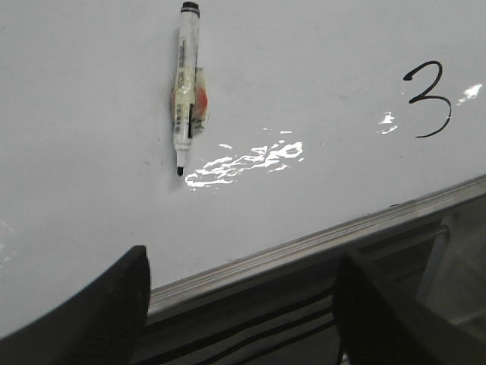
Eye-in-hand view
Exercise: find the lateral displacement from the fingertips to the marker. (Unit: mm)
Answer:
left by 42
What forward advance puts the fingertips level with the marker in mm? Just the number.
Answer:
194
